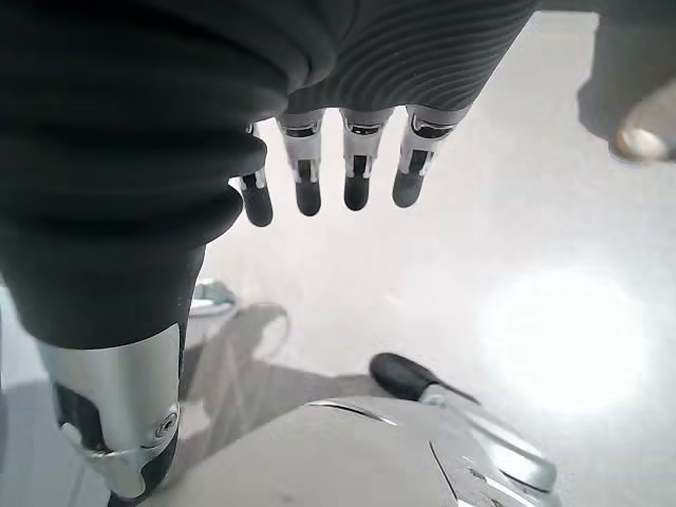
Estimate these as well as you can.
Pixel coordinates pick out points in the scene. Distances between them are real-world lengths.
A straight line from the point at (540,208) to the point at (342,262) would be 14.8 inches long.
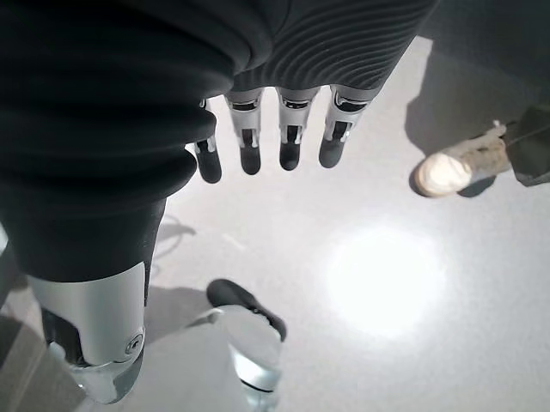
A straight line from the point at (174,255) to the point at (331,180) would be 15.9 inches long.
